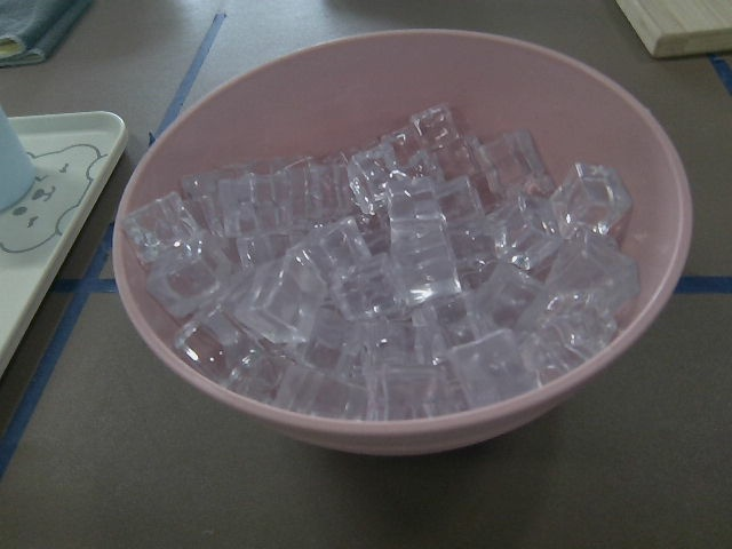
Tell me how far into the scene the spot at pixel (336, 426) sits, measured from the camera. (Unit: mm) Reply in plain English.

Measured from the camera, the spot at pixel (336, 426) is 138 mm away.

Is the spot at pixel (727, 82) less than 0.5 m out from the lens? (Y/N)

Y

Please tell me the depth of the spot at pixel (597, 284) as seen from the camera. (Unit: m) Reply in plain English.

In this image, the depth of the spot at pixel (597, 284) is roughly 0.181 m.

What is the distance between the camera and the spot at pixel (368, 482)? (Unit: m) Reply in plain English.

The spot at pixel (368, 482) sits 0.222 m from the camera.

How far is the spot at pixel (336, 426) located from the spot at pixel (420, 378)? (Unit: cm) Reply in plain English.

The straight-line distance between the spot at pixel (336, 426) and the spot at pixel (420, 378) is 4.0 cm.

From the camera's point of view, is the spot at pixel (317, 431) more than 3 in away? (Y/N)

Y

